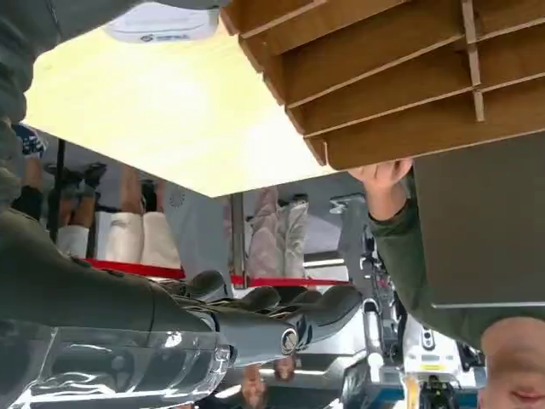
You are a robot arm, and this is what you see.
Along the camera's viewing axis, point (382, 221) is 81.9 centimeters out.
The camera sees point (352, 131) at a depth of 26.1 centimeters.
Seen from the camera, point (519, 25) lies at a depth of 17.0 centimeters.
